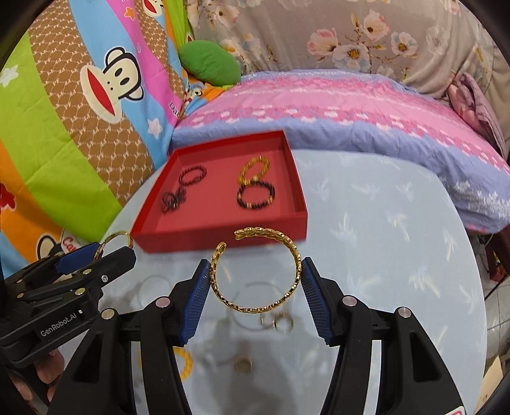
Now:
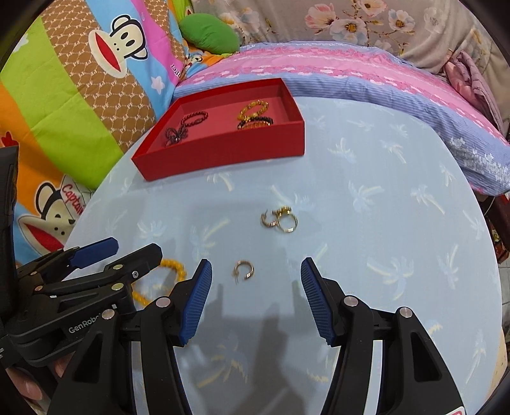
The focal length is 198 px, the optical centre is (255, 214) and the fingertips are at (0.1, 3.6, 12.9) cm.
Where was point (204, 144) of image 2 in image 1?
[202, 233]
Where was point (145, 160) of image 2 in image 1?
[143, 237]
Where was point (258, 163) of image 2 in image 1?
[258, 250]
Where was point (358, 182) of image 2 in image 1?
[358, 273]
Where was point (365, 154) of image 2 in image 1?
[369, 234]
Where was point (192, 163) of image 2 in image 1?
[190, 246]
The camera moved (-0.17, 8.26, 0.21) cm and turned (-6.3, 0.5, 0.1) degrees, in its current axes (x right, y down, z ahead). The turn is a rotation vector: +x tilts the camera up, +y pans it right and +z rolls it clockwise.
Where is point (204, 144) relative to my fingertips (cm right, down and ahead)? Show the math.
Match in image 1: (202, 233)
Lens distortion: too large to triangulate
Depth ~ 22.7 cm
Right of the camera ~ -6.3 cm
Down from the camera ~ -8.6 cm
From the fingertips = (right, down, depth) - fingertips = (-6.3, -8.6, 22.7) - (0.1, 3.6, 12.9) = (-6.4, -12.2, 9.8) cm
Would closing now pinch that exact spot? no
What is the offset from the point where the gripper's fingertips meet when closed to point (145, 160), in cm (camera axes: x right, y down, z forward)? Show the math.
Match in image 1: (143, 237)
Lens distortion: too large to triangulate
Depth ~ 23.9 cm
Right of the camera ~ -15.4 cm
Down from the camera ~ -7.6 cm
From the fingertips = (right, down, depth) - fingertips = (-15.4, -7.6, 23.9) - (0.1, 3.6, 12.9) = (-15.5, -11.2, 11.0) cm
Would closing now pinch that exact spot? no
